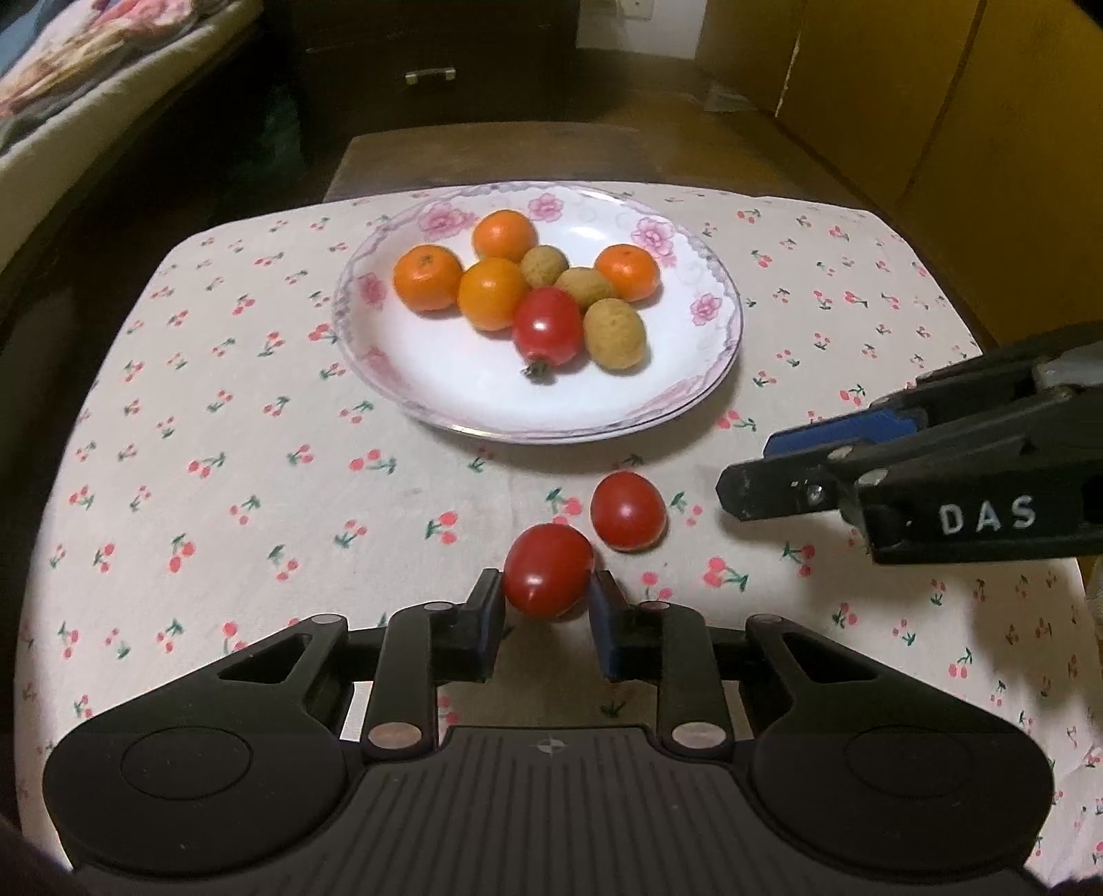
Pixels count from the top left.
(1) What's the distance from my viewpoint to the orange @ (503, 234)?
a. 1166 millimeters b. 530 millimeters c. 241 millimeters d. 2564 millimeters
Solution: c. 241 millimeters
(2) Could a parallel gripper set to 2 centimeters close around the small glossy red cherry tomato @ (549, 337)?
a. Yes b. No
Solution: b. No
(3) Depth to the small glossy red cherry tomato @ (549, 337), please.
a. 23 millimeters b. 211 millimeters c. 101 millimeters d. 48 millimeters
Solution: b. 211 millimeters
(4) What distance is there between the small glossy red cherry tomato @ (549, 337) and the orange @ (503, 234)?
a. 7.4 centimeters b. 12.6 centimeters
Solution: a. 7.4 centimeters
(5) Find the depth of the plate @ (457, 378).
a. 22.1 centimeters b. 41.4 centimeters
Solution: a. 22.1 centimeters
